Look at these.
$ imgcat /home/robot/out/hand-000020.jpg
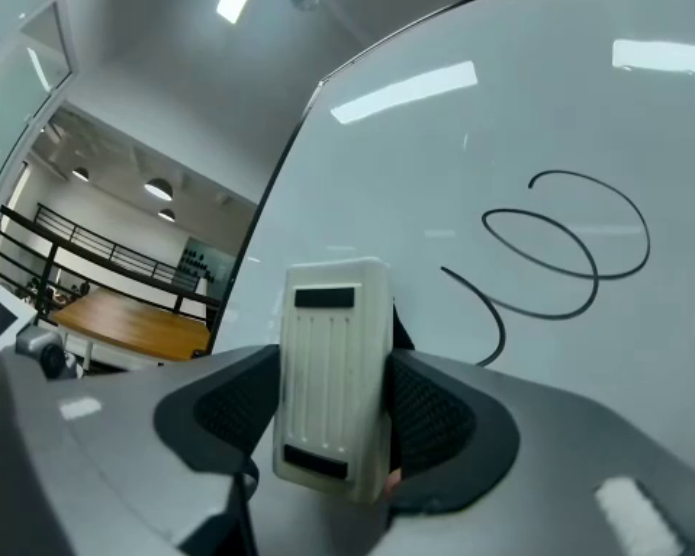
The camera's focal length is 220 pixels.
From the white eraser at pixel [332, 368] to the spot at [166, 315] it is one hundred ninety-nine centimetres.
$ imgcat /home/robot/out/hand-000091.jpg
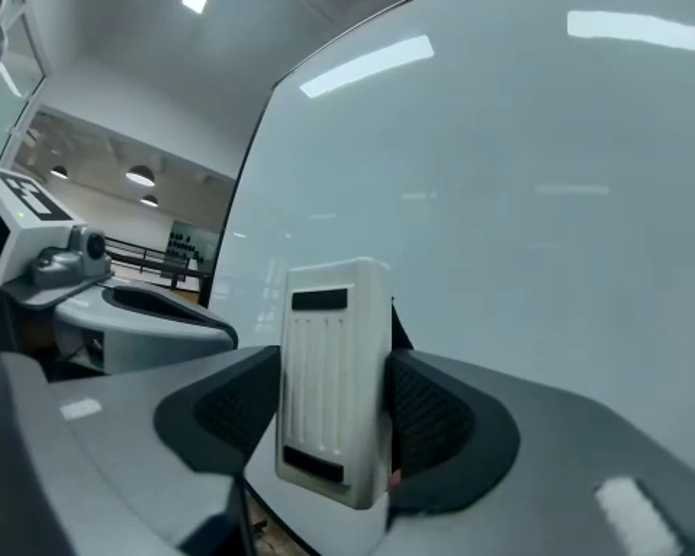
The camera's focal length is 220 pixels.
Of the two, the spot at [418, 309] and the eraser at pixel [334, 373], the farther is the spot at [418, 309].
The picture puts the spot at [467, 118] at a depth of sixteen centimetres.
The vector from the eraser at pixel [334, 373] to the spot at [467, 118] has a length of twenty-three centimetres.
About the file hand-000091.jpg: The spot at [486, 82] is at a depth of fifteen centimetres.
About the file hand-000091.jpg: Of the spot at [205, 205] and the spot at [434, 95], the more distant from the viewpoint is the spot at [205, 205].
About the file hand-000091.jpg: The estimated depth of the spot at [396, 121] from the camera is twenty-one centimetres.
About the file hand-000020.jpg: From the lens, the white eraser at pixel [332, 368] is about nine centimetres away.
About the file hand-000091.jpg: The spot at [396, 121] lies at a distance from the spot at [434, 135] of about six centimetres.
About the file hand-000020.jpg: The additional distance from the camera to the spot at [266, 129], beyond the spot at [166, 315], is fifty-three centimetres.
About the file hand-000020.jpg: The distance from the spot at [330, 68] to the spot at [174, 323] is two hundred forty-five centimetres.
